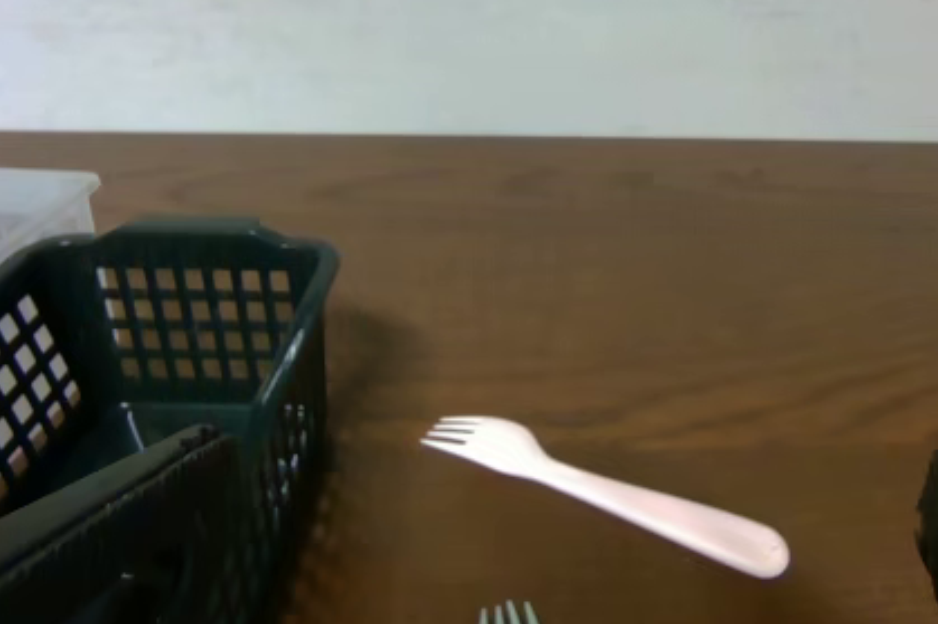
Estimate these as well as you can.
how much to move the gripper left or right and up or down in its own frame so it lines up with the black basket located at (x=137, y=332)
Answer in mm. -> It's 193 millimetres left and 101 millimetres down in the gripper's frame.
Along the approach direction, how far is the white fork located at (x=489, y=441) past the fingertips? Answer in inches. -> 7.1 inches or so.
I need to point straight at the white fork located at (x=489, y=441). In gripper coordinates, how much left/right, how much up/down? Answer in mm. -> The alignment correction needed for the white fork located at (x=489, y=441) in the gripper's own frame is 39 millimetres left and 149 millimetres down.
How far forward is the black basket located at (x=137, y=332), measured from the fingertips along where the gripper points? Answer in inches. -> 7.7 inches or so.
